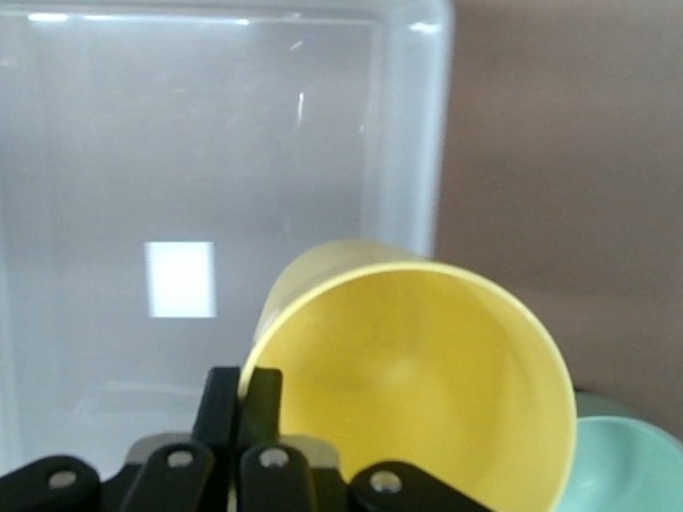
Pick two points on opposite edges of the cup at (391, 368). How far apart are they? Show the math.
Physical size ≈ 7.8 cm
Edges: (259, 326), (576, 427)
Apparent size = √((576 - 259)² + (427 - 326)²) = 333 px
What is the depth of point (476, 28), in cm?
34.5
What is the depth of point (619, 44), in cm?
34.4
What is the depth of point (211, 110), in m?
0.359
